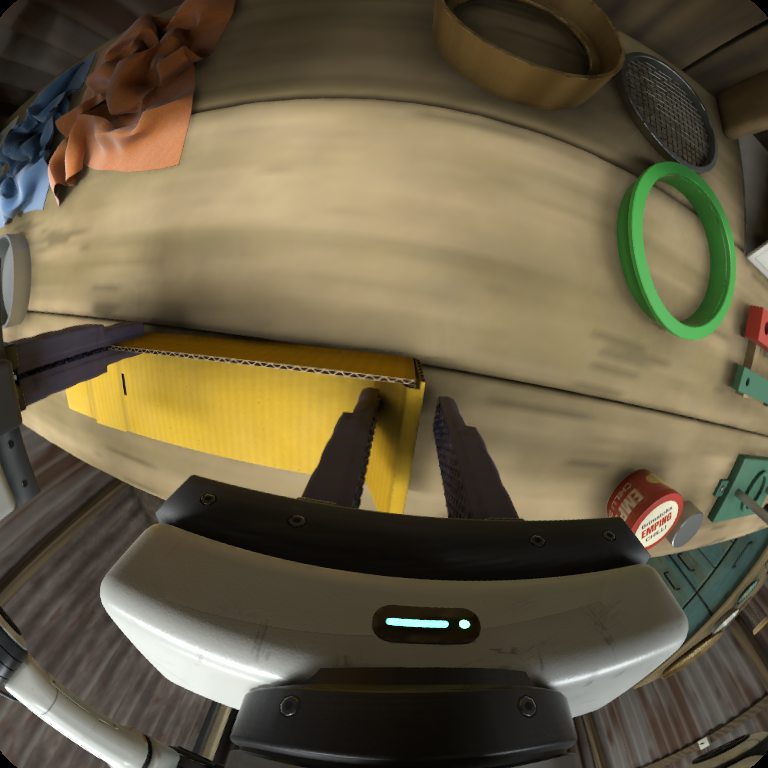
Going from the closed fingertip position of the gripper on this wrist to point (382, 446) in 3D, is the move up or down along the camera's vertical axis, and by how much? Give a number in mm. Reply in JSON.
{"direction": "down", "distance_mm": 23}

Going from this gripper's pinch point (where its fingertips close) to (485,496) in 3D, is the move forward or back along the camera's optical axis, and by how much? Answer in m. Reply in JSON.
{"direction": "back", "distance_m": 0.106}

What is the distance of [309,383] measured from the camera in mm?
225

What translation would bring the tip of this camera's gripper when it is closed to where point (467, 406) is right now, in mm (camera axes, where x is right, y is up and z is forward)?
(46, 0, 19)

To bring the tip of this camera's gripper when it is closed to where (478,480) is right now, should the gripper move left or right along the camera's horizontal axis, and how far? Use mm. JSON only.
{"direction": "right", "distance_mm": 20}

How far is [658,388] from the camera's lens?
210 mm

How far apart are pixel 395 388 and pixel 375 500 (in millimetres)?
87

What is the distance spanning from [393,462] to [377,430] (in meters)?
0.035

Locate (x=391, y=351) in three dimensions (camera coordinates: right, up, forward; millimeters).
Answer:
(5, 22, 219)

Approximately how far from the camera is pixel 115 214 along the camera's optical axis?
0.194 m

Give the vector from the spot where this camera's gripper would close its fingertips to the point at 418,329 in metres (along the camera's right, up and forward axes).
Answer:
(0.008, 0.053, 0.005)

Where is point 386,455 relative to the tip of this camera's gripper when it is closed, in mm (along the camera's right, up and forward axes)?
(-13, -27, -16)

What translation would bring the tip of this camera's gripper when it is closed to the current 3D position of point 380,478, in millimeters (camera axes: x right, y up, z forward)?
(-17, -45, -5)

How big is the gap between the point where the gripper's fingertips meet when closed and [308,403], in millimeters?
74

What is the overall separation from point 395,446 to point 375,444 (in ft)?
0.129

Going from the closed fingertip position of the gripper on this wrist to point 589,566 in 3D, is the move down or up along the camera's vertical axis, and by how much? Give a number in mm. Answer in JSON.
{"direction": "down", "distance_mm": 27}

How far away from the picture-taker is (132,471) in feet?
0.897

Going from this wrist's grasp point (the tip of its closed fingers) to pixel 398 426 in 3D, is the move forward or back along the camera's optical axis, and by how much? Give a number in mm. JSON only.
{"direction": "back", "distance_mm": 34}

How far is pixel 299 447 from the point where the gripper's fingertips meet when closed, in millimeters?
94

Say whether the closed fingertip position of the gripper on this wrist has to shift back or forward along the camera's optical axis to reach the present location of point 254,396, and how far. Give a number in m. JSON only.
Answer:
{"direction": "forward", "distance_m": 0.024}
